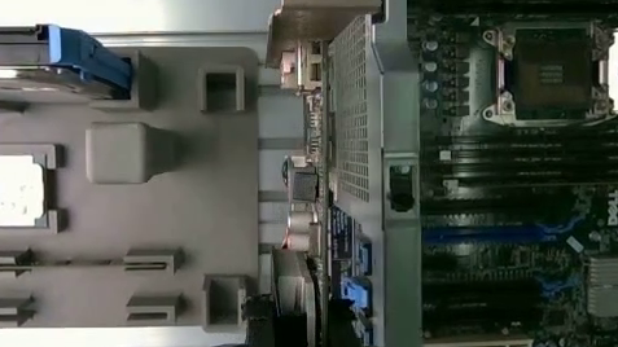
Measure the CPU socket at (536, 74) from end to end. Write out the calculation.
True size ≈ 8.0 cm
Edge pixels: (496, 74), (606, 74)
Size in pixels = 606 − 496 = 110 px
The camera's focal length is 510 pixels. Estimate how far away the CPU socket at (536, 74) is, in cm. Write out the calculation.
Depth = focal length × true size / size in pixels = 510 × 8.0 / 110 = 37.1 cm
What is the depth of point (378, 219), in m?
0.23
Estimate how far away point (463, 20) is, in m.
0.36
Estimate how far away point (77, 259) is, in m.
0.38
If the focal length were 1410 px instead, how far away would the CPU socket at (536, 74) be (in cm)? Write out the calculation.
Depth = focal length × true size / size in pixels = 1410 × 8.0 / 110 = 102.5 cm
